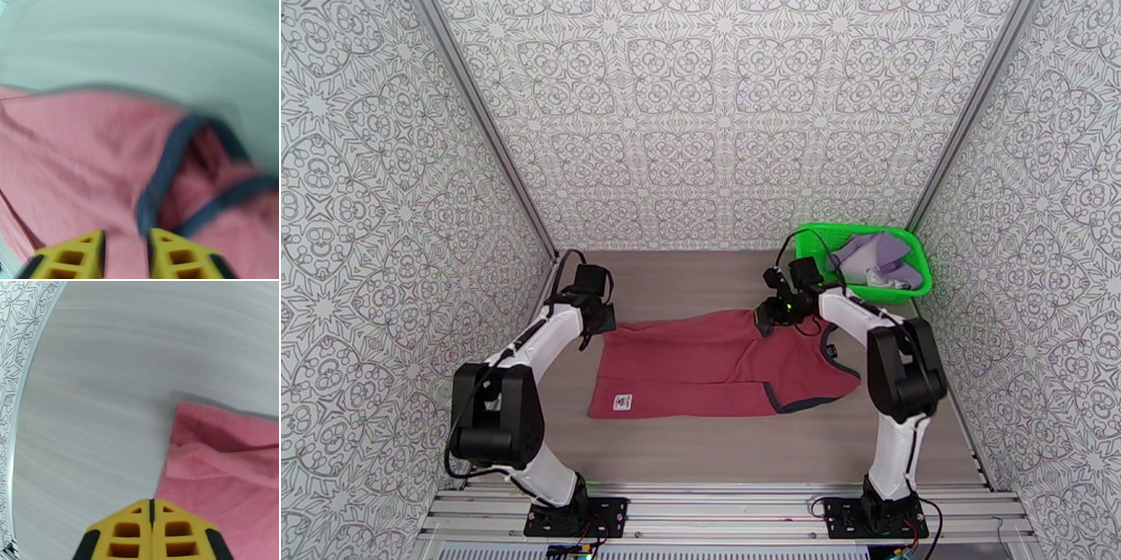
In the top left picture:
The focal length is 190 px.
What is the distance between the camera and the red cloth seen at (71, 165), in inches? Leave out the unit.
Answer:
7.6
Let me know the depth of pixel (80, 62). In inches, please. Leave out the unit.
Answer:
7.7
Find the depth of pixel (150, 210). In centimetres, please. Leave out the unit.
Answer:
13.9
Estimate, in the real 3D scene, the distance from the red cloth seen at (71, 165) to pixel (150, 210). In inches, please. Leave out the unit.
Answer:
3.9
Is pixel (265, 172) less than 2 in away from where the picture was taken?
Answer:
no
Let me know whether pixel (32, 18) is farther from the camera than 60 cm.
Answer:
no
